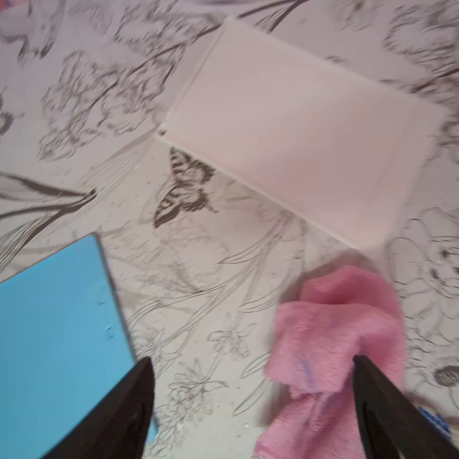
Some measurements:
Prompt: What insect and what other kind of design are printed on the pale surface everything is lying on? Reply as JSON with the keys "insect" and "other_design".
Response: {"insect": "butterfly", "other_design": "flowers and stems"}

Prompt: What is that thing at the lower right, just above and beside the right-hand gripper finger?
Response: A crumpled pink cloth

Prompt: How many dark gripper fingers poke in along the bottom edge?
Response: Two gripper fingers

Prompt: Which is nearer the gripper, the crumpled pink cloth at (325,337) or the white card at (297,147)?
Response: the crumpled pink cloth

